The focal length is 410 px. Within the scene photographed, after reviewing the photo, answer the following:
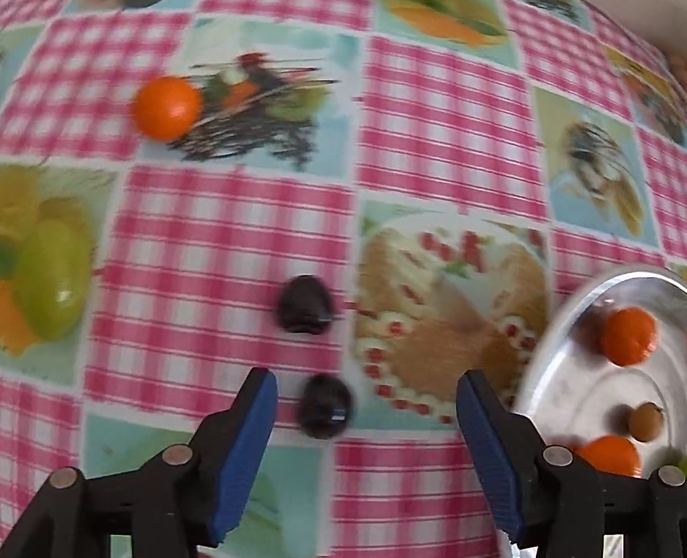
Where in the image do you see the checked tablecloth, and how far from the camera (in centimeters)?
(237, 227), 19.3 centimeters

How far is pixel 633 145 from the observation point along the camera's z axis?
268mm

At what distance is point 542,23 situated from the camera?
0.966 ft

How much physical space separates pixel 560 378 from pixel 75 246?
254 mm

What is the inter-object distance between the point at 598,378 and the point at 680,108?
359mm

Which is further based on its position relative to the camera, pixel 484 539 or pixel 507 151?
pixel 507 151

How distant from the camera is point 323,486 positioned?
168mm

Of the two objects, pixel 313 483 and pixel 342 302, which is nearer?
pixel 313 483

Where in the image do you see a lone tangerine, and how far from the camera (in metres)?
(165,106), 0.174 metres

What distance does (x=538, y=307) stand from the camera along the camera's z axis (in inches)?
8.29

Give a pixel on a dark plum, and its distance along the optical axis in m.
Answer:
[324,406], 0.157 m

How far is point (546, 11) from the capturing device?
303mm

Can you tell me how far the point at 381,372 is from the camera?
0.615ft

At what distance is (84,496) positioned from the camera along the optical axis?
6.1 centimetres

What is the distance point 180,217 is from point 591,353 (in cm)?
24.2

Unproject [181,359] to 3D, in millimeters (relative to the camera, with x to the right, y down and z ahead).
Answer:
(-74, 37, 173)

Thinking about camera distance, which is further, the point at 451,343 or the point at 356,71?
the point at 356,71

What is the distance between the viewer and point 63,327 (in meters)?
0.151

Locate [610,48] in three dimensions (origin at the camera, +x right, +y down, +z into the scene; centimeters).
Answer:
(28.3, -24.6, 31.4)

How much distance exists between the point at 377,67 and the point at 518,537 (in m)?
0.254
